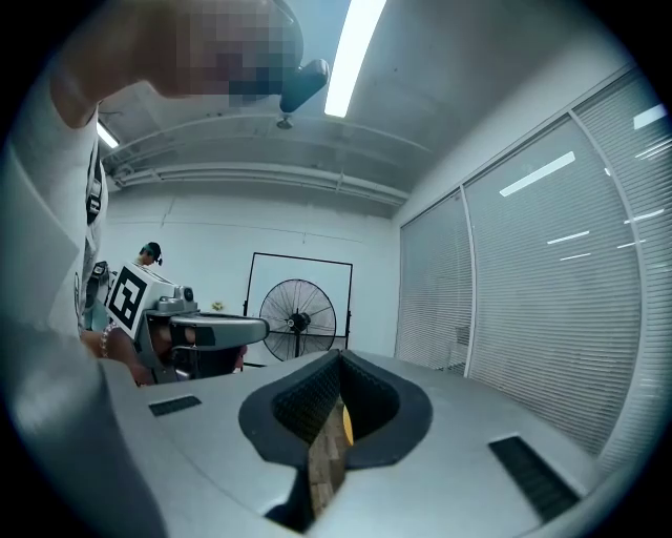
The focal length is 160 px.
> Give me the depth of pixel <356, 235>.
2.64 m.
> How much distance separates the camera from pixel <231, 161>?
2.12 m.
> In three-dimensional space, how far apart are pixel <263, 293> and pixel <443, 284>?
2.11 m.
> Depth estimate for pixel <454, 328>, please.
1.25 m.
